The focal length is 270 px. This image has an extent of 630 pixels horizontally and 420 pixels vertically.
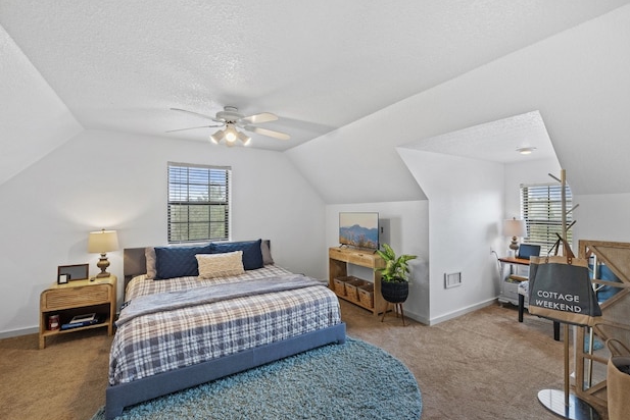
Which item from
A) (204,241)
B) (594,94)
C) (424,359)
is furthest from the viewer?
(204,241)

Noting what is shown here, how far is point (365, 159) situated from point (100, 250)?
3601 mm

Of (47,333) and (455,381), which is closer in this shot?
(455,381)

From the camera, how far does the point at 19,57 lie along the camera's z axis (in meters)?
1.89

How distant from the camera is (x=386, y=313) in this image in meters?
4.00

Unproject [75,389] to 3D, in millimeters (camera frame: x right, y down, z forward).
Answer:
(-2052, 1541, 2392)

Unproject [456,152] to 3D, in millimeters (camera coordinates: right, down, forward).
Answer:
(1915, -779, 3670)

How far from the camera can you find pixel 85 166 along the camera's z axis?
371 centimetres

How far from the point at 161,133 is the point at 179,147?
0.39 metres

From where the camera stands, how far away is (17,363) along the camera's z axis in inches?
110

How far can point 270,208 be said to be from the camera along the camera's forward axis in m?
5.01

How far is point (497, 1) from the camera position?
136 cm

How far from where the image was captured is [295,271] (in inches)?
207

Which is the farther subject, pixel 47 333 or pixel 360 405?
pixel 47 333

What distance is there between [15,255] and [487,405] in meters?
5.21

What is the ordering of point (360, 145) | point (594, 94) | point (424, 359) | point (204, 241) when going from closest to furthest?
point (594, 94) < point (424, 359) < point (360, 145) < point (204, 241)

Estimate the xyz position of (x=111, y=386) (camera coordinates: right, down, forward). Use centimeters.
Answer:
(-149, 130, 205)

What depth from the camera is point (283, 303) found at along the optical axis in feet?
9.24

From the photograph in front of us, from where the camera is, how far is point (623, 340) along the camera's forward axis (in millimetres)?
2070

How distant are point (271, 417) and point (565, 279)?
2.33m

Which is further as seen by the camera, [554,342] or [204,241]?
[204,241]

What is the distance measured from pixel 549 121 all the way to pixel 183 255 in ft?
14.2

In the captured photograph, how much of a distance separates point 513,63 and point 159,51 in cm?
241
